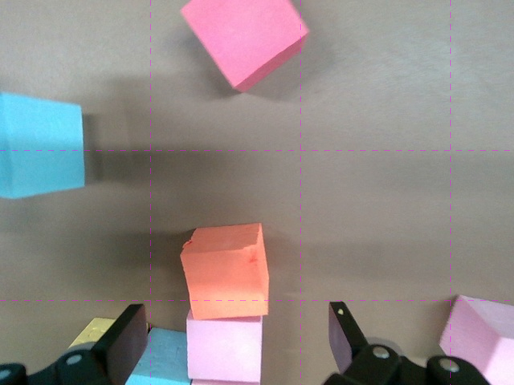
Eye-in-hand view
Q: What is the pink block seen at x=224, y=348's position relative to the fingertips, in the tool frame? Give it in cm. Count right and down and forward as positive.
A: [-1.7, 7.9, 8.5]
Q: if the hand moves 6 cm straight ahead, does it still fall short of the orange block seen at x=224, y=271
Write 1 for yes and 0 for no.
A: 1
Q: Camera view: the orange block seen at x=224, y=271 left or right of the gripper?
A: left
